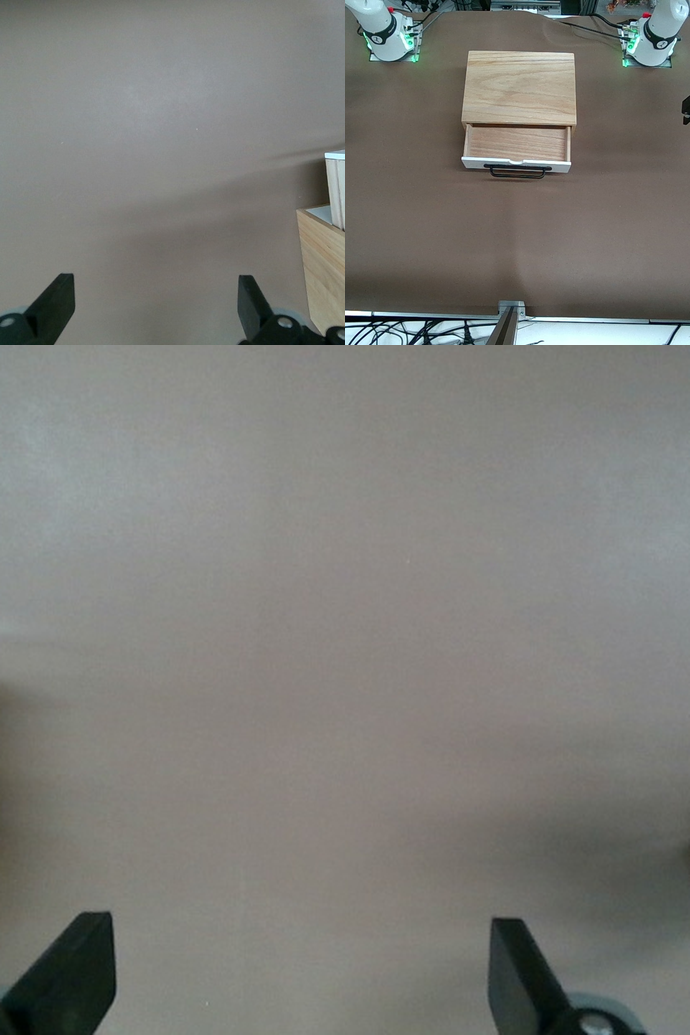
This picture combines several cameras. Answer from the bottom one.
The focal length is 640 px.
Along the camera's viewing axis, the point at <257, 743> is 57 centimetres out.
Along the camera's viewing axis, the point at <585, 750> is 58 centimetres out.
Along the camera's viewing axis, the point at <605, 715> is 57 centimetres out.
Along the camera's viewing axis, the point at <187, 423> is 52 centimetres out.
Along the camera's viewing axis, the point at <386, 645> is 56 centimetres out.
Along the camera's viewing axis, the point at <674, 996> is 63 centimetres out.
